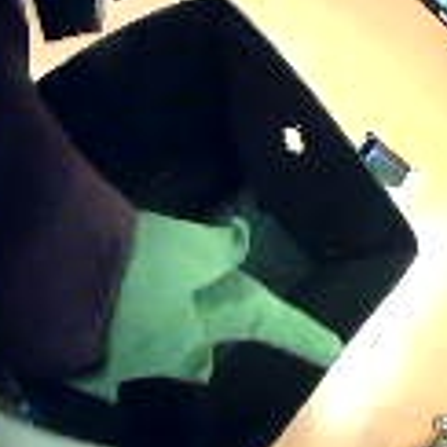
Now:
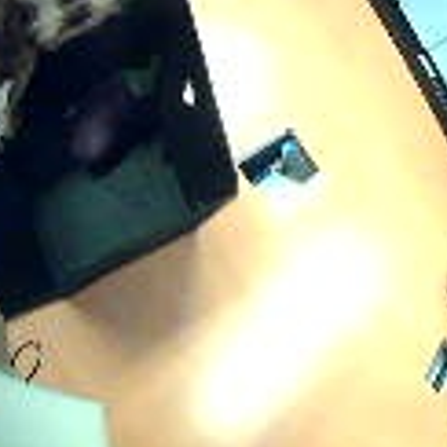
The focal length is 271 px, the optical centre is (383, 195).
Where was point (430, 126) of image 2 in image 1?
out of view
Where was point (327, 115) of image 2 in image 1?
[399, 108]
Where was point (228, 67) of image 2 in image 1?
hidden
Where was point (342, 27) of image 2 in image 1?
[376, 11]
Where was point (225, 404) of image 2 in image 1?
[384, 425]
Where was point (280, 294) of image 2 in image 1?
[411, 305]
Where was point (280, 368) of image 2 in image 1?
[426, 374]
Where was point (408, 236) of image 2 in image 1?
out of view
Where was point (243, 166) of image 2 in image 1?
hidden
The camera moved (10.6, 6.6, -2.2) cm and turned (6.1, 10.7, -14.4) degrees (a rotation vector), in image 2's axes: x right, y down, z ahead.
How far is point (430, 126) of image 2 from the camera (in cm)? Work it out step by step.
Same point in image 1: out of view, so can't triangulate
Estimated depth ≈ 106.0 cm
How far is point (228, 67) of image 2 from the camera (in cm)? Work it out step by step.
Same point in image 1: hidden, so can't triangulate
Estimated depth ≈ 51.5 cm
